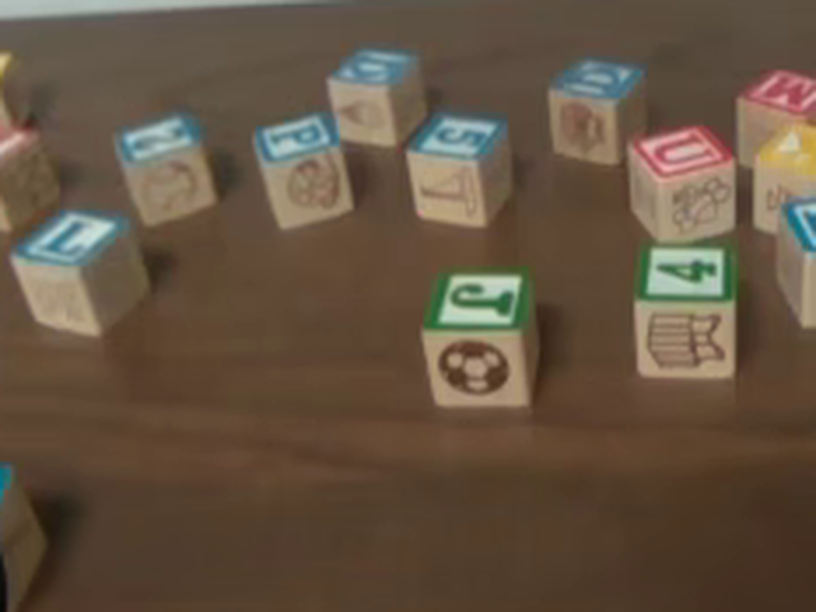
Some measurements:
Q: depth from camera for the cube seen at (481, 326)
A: That's 0.34 meters.
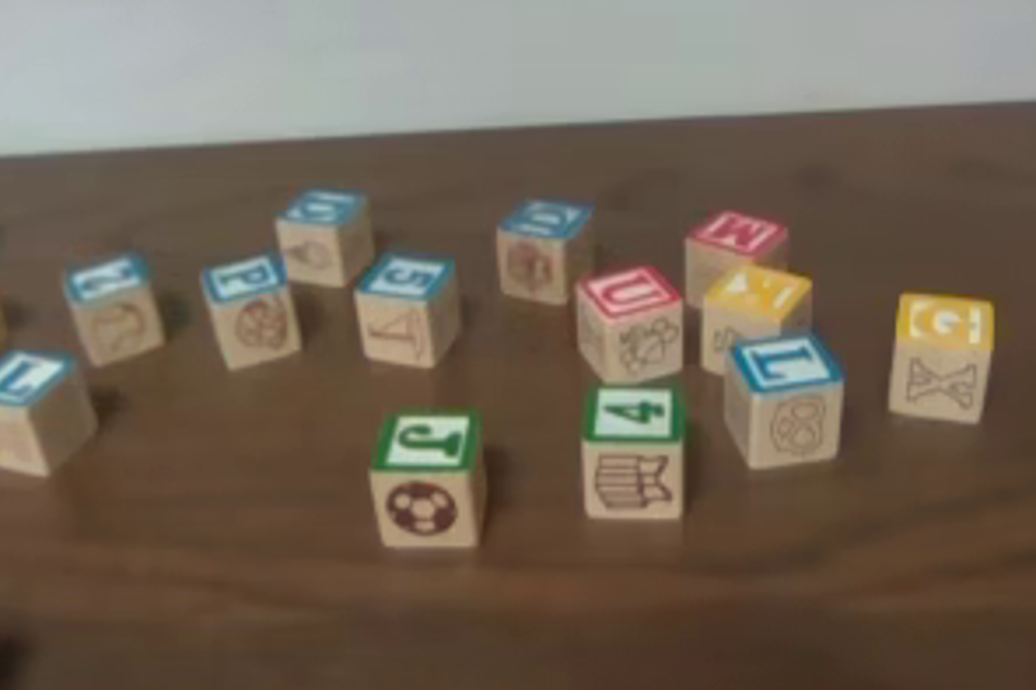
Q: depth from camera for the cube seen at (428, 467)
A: That's 0.34 meters.
